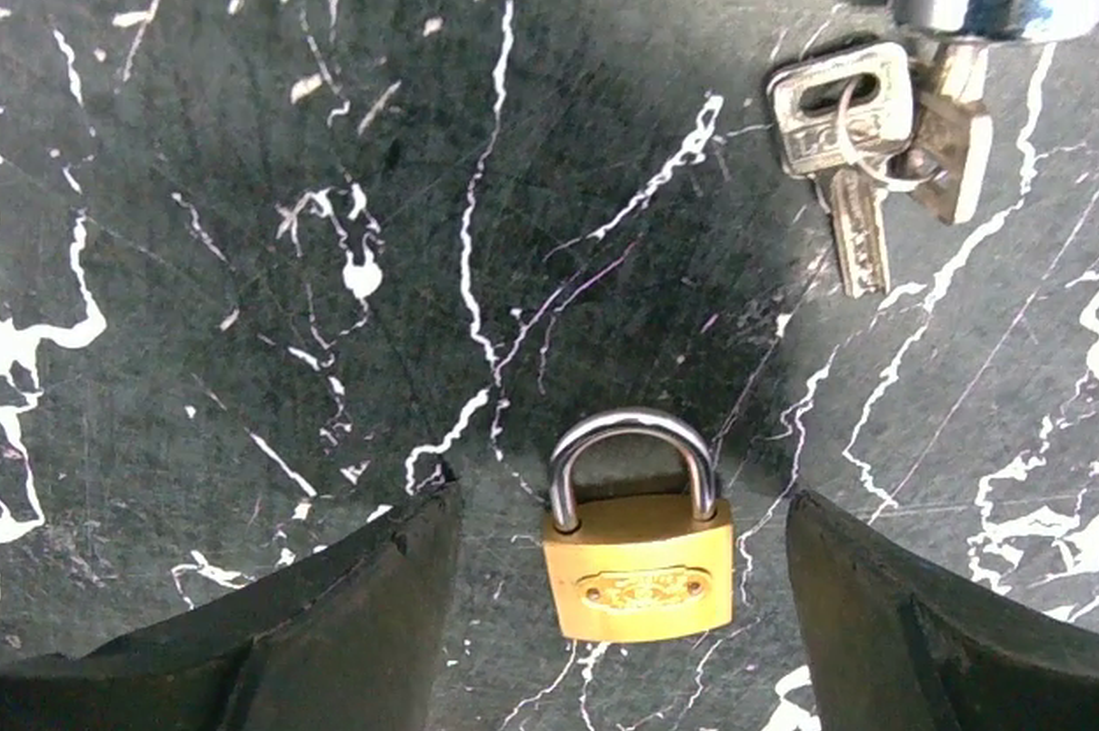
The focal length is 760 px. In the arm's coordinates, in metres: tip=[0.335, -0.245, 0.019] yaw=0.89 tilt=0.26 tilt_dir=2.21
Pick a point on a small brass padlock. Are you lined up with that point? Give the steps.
Small brass padlock: at (637, 549)
Where the gripper would land: (619, 505)
Error right in the image ≈ 0.003 m
Error up in the image ≈ -0.003 m
Image right, in the arm's axes = (cos(yaw), sin(yaw)) = (cos(0.89), sin(0.89)) = (0.629, 0.777)
Image up, in the arm's axes = (-sin(yaw), cos(yaw)) = (-0.777, 0.629)
Move = error right × image right + error up × image up = 0.003 × (0.629, 0.777) + (-0.003) × (-0.777, 0.629) = (0.004, 0.000) m
Target = tip + move = (0.335, -0.245) + (0.004, 0.000) = (0.339, -0.245) m
Distance to move = √(0.004² + 0.000²) = 0.004 m
Lined up (within 0.02 m)? 0.004 < 0.02, so yes
